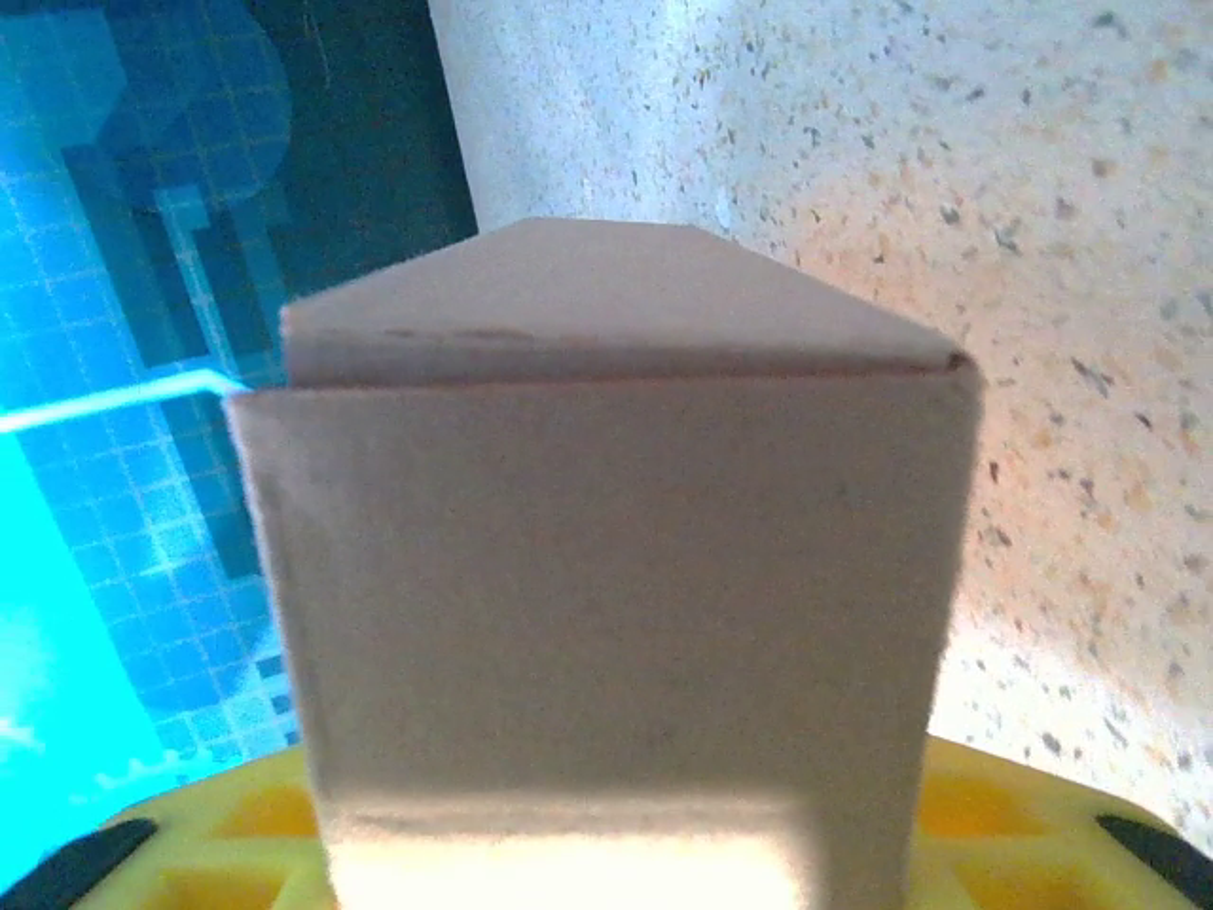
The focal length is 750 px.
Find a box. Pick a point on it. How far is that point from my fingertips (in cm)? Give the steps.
Where the fingertips would meet: at (620, 738), depth: about 9.3 cm
Box: at (607, 550), depth: about 4.6 cm
Ahead = object depth - fingertip depth = 4.6 - 9.3 = -4.7 cm
Right of the fingertips: about -0.2 cm
Down from the fingertips: about -2.9 cm
Total distance = sqrt(ahead^2 + right^2 + down^2) = sqrt((-4.7)^2 + (-0.2)^2 + (-2.9)^2) = 5.5 cm
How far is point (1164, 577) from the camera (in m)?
0.098
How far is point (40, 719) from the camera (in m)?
0.666
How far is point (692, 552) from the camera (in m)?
0.046
